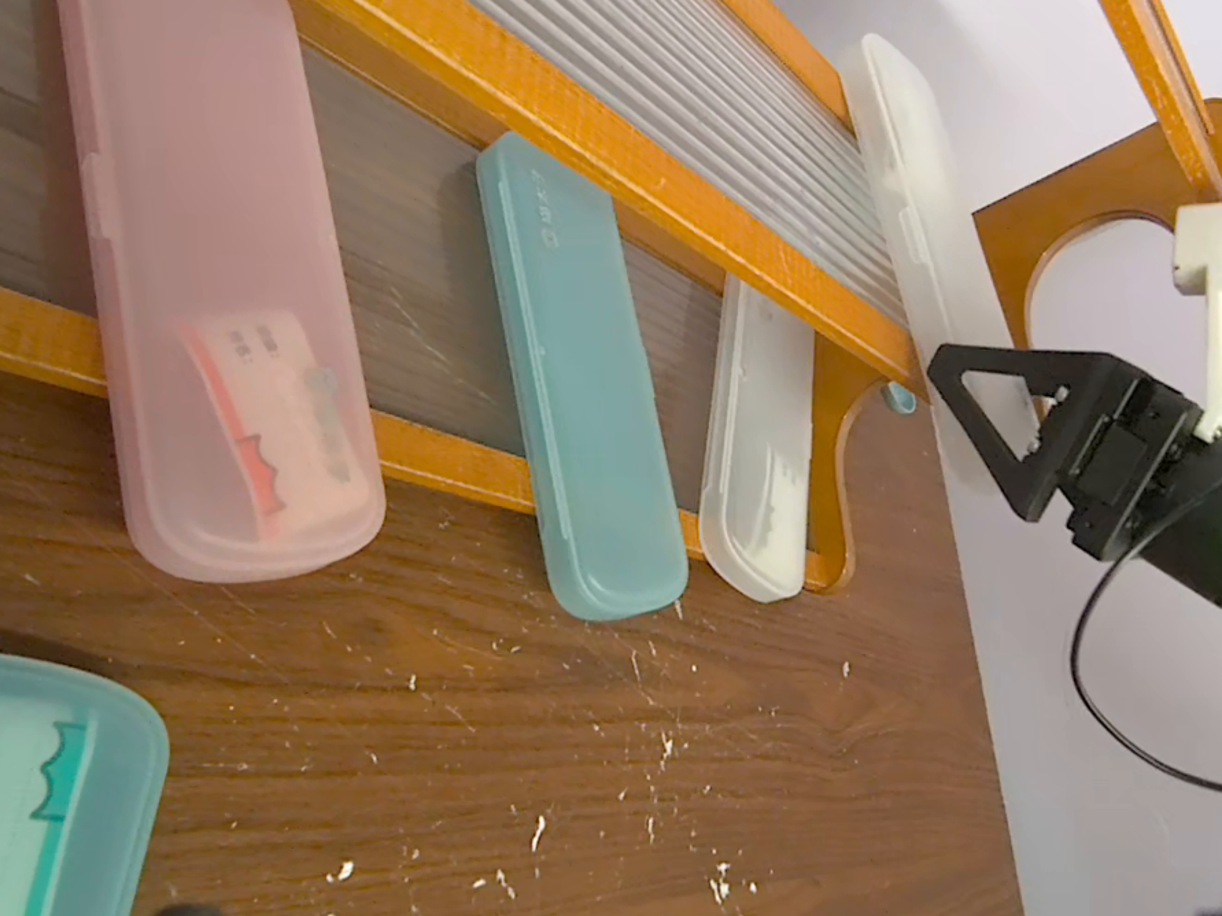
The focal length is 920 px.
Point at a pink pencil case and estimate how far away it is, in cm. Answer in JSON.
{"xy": [248, 462], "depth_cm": 28.3}
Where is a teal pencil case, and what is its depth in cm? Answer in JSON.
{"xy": [605, 509], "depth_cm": 40.7}
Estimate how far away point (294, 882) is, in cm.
29.5
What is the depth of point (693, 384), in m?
0.538
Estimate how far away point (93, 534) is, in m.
0.280
